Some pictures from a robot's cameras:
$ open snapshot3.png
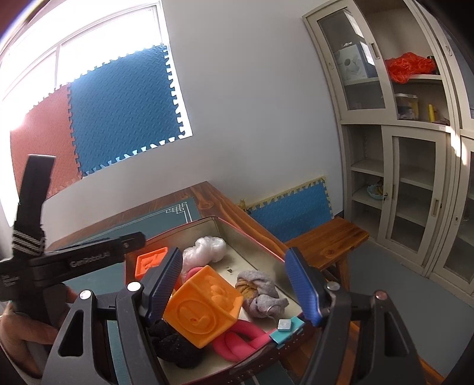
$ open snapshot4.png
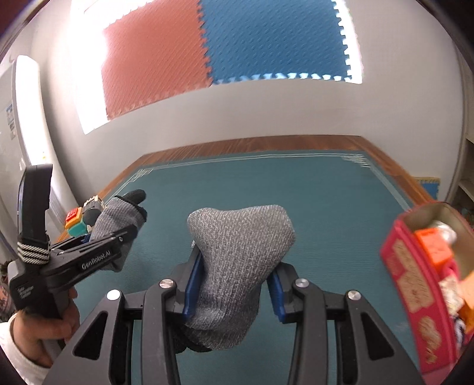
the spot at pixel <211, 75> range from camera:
573mm
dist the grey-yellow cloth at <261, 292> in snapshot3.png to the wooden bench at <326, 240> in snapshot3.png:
651mm
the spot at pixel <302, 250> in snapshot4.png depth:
223mm
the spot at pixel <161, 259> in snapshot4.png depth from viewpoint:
247mm
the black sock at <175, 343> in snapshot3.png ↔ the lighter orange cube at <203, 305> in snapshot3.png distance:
50mm
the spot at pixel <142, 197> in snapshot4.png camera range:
231mm
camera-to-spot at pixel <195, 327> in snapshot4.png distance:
72mm
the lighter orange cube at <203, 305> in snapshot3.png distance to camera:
130mm
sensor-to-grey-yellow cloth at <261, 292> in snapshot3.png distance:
166mm
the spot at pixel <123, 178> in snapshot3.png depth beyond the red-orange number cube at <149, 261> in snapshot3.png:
484mm
